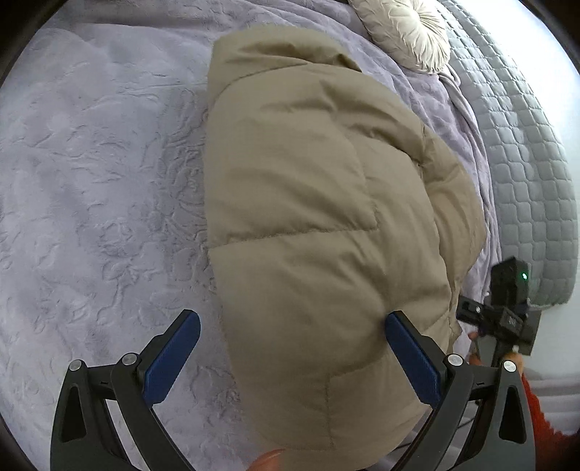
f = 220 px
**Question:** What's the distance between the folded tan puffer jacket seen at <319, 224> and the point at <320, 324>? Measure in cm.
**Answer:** 4.7

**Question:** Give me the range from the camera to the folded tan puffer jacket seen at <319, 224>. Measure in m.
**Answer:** 0.105

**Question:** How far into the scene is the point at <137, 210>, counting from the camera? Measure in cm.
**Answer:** 15.1

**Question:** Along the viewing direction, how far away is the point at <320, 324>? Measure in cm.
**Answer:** 10.3

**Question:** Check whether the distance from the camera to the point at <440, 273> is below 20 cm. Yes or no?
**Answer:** yes

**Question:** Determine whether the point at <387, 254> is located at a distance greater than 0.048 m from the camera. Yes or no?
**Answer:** yes

